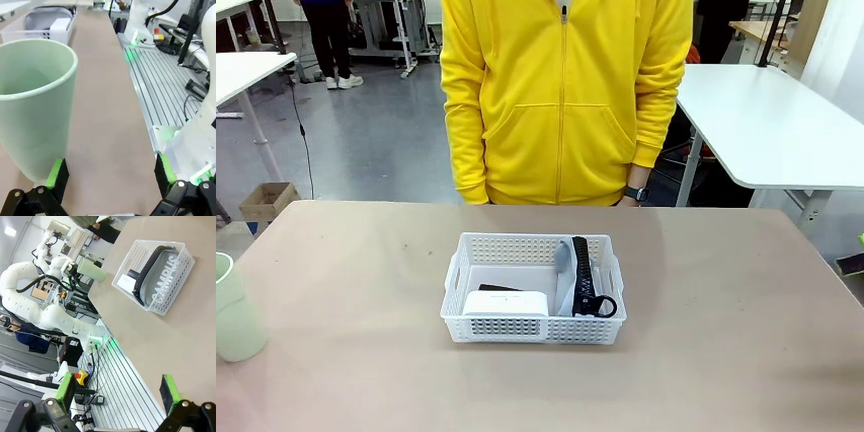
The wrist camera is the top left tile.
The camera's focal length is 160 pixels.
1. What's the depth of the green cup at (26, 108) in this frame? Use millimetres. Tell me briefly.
From the lens, the green cup at (26, 108) is about 84 mm away.
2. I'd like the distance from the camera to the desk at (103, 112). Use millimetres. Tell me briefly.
Looking through the camera, the desk at (103, 112) is about 311 mm away.
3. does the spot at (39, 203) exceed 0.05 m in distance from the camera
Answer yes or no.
Yes.
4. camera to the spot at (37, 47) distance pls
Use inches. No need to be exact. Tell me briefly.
In this image, the depth of the spot at (37, 47) is roughly 5 in.
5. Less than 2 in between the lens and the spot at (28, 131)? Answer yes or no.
No.
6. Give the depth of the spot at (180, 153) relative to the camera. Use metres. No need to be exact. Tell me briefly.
The distance between the lens and the spot at (180, 153) is 0.35 m.
